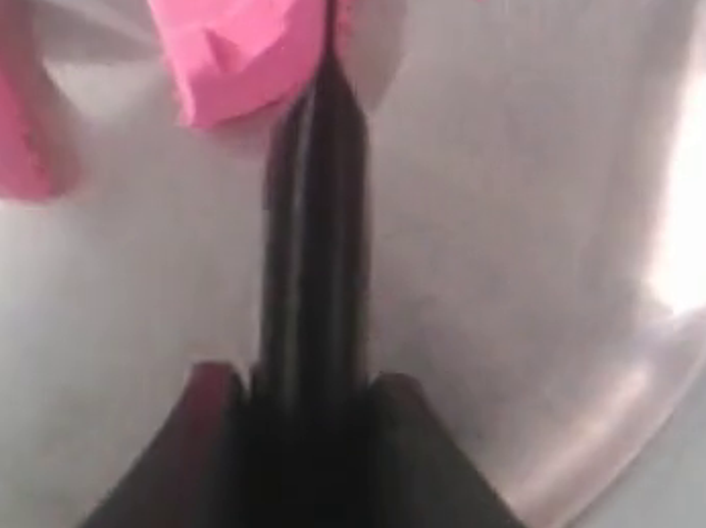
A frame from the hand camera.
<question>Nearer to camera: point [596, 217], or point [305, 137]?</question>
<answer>Looks like point [305, 137].</answer>
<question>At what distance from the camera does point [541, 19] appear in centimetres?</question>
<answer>Roughly 23.3 cm.</answer>
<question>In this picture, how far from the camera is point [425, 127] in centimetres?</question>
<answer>The depth is 23.3 cm.</answer>
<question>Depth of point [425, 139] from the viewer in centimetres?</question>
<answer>23.2 cm, roughly.</answer>
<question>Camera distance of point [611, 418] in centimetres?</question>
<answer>21.9 cm.</answer>
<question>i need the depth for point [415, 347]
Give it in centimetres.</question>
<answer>22.8 cm, roughly.</answer>
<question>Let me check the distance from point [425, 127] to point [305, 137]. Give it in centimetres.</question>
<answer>Looks like 11.5 cm.</answer>
